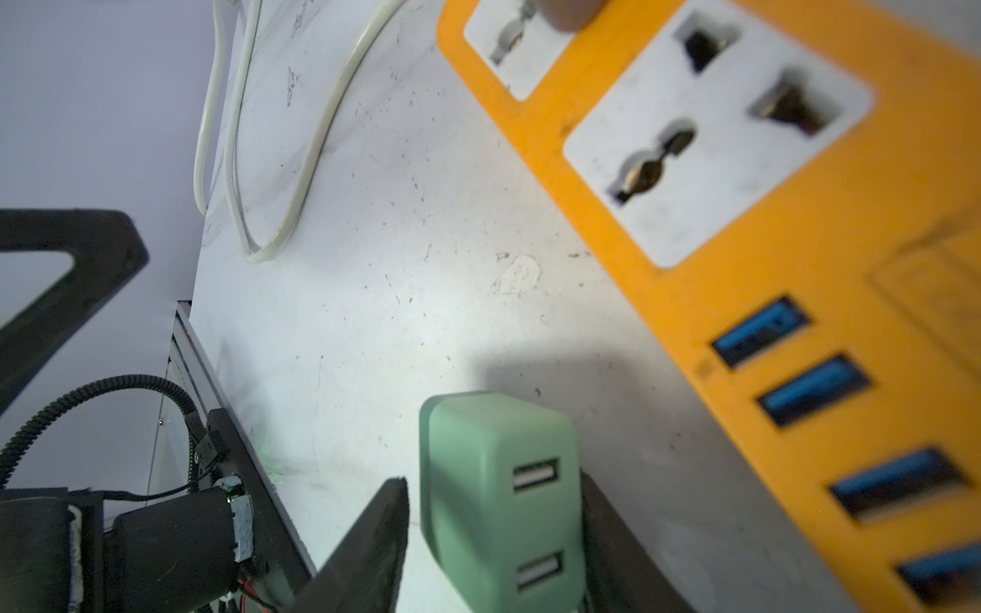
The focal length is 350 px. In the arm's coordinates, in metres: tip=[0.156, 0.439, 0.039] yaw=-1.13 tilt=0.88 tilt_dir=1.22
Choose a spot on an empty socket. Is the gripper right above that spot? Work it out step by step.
Empty socket: pixel (711, 138)
Where the gripper would land: (480, 493)
Gap right in the image ≈ 0.060 m
Gap up in the image ≈ 0.070 m
Image right, in the arm's axes = (cos(yaw), sin(yaw)) = (cos(-1.13), sin(-1.13)) = (0.427, -0.904)
Image up, in the arm's axes = (-sin(yaw), cos(yaw)) = (0.904, 0.427)
Move = gap right × image right + gap up × image up = 0.060 × (0.427, -0.904) + 0.070 × (0.904, 0.427) = (0.089, -0.024) m
New position = tip + move = (0.156, 0.439) + (0.089, -0.024) = (0.245, 0.415) m
Length of the move = √(0.089² + (-0.024)²) = 0.092 m
Lined up (within 0.02 m)? 0.092 ≥ 0.02, so no
